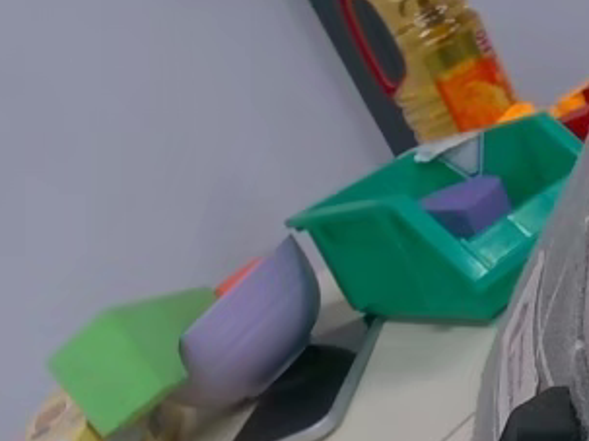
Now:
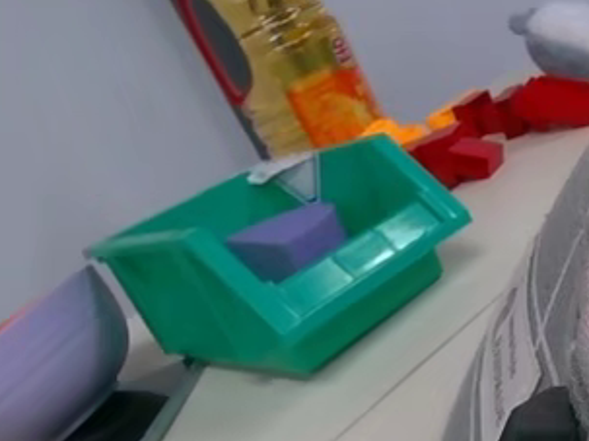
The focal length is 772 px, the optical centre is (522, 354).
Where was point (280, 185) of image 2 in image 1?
[444, 162]
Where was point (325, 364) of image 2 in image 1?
[500, 312]
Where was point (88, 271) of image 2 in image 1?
[290, 239]
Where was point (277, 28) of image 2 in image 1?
[427, 24]
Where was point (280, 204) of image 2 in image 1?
[443, 180]
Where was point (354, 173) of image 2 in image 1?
[517, 148]
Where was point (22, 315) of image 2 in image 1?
[248, 273]
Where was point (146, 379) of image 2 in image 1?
[332, 335]
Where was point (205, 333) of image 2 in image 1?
[397, 287]
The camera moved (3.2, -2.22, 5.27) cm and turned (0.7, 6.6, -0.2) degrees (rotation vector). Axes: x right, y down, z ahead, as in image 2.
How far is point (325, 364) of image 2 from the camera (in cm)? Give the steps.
Match in image 1: (500, 312)
Lens distortion: small
With the camera's turn undone = (500, 312) rotated by (-0.7, -6.6, 0.2) degrees = (410, 321)
Disparity in x = 410 - 325 = 85 px
Pixels from centre = 410 - 522 = -112 px
Depth = (focal length * move right - pixels from centre * move ahead) / disparity = (772 * 3.2 - (-112) * 5.27) / 85 = (2470.4 - (-590.24)) / 85 = 3060.64 / 85 = 36.0 cm
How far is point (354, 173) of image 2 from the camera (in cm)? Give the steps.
Match in image 1: (517, 148)
Lens distortion: small
With the camera's turn undone = (517, 148) rotated by (-0.7, -6.6, 0.2) degrees = (428, 156)
Disparity in x = 428 - 354 = 74 px
Pixels from centre = 428 - 522 = -94 px
Depth = (focal length * move right - pixels from centre * move ahead) / disparity = (772 * 3.2 - (-94) * 5.27) / 74 = (2470.4 - (-495.38)) / 74 = 2965.78 / 74 = 40.1 cm
